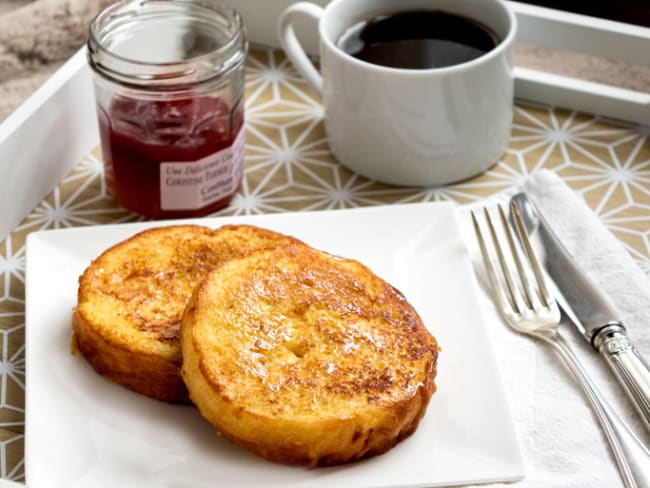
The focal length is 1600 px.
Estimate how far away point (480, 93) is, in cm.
71.2
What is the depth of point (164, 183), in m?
0.704
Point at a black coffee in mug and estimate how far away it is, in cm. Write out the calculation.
Pixel: (417, 40)
Edges: (339, 40), (497, 38)
Span in the image = sqrt((497 - 339)^2 + (40 - 38)^2) = 158 px
Physical span ≈ 7.2 cm
Distance = focal length * physical span / span in the image = 1600 * 7.2 / 158 = 72.9 cm
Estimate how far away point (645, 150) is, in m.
0.770
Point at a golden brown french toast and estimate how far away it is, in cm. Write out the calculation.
Pixel: (307, 356)
Edges: (183, 318), (431, 394)
Span in the image = sqrt((431 - 183)^2 + (394 - 318)^2) = 259 px
Physical span ≈ 9.7 cm
Distance = focal length * physical span / span in the image = 1600 * 9.7 / 259 = 59.9 cm
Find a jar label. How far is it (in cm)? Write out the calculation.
Pixel: (202, 178)
Edges: (160, 200), (243, 157)
Span in the image = sqrt((243 - 160)^2 + (200 - 157)^2) = 93 px
Physical span ≈ 4.1 cm
Distance = focal length * physical span / span in the image = 1600 * 4.1 / 93 = 70.5 cm
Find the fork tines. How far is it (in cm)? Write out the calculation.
Pixel: (509, 259)
Edges: (486, 207), (529, 308)
Span in the image = sqrt((529 - 486)^2 + (308 - 207)^2) = 110 px
Physical span ≈ 4.6 cm
Distance = focal length * physical span / span in the image = 1600 * 4.6 / 110 = 66.9 cm
